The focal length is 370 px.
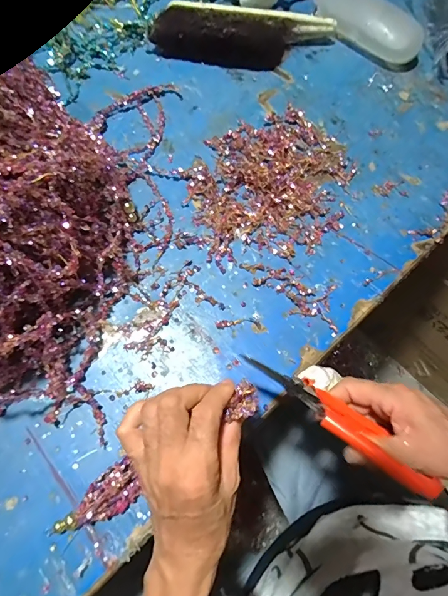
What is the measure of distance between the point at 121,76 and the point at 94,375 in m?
0.41

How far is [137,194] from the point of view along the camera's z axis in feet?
1.39

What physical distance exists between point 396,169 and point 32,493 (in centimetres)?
50.7

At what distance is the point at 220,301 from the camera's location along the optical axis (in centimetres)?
37.9

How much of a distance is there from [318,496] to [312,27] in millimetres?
617

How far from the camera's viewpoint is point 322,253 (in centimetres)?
40.2

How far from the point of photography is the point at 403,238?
0.41 meters

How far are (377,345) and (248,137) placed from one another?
2.733 ft

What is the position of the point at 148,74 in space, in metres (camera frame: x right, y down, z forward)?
(-0.103, -0.307, 0.495)

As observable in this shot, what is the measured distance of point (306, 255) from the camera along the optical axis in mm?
399

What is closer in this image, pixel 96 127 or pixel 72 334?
pixel 72 334

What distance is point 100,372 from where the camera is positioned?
1.146 ft

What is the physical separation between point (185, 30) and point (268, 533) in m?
1.01

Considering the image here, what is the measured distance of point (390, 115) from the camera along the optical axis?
0.48 m

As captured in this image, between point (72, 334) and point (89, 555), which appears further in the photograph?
point (72, 334)

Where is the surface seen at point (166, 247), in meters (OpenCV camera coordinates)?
(-0.063, -0.055, 0.398)

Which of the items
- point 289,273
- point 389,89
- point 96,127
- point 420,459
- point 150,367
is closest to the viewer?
point 420,459

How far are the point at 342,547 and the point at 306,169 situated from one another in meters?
0.39

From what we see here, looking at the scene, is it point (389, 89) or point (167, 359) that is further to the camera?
point (389, 89)

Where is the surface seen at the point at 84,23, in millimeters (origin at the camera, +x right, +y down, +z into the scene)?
(-204, -403, 523)

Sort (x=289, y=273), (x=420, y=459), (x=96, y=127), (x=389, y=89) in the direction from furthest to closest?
(x=389, y=89), (x=96, y=127), (x=289, y=273), (x=420, y=459)

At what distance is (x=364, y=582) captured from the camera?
0.876 ft

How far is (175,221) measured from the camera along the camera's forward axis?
16.09 inches
